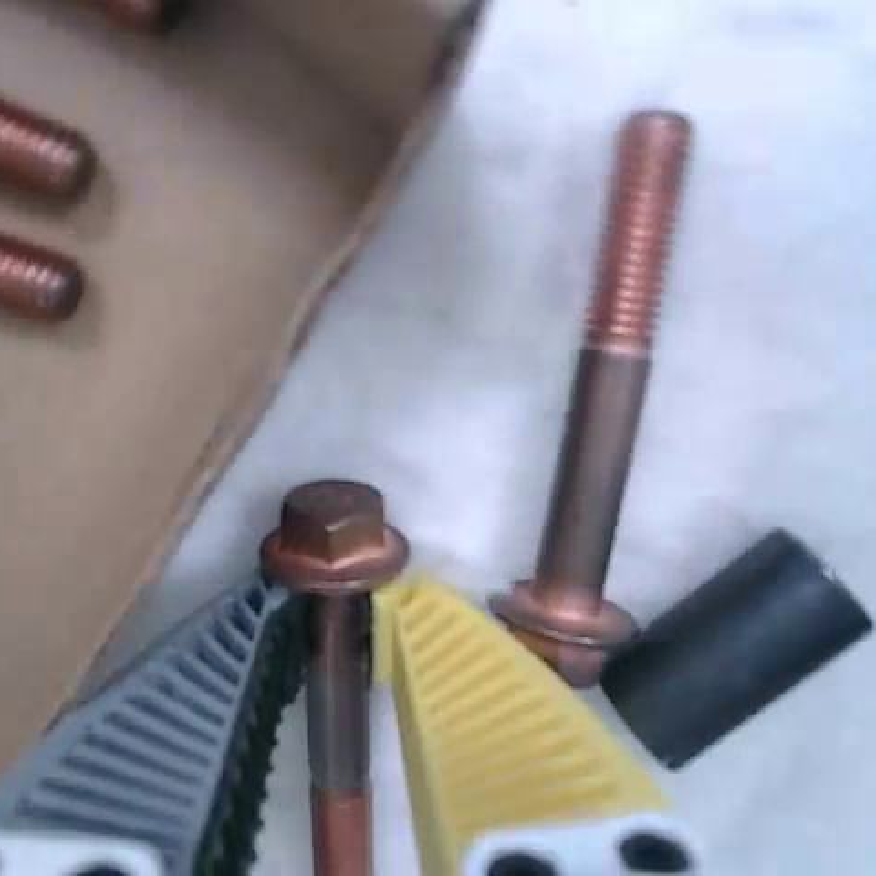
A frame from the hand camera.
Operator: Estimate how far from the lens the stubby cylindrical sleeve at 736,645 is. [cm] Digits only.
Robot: 13
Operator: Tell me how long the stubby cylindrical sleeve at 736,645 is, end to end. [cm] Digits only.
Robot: 4
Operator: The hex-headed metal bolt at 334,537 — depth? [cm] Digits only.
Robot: 12
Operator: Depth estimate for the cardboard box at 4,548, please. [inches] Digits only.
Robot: 6
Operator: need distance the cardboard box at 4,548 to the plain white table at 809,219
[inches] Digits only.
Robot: 6
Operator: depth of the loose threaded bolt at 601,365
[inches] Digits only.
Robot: 5
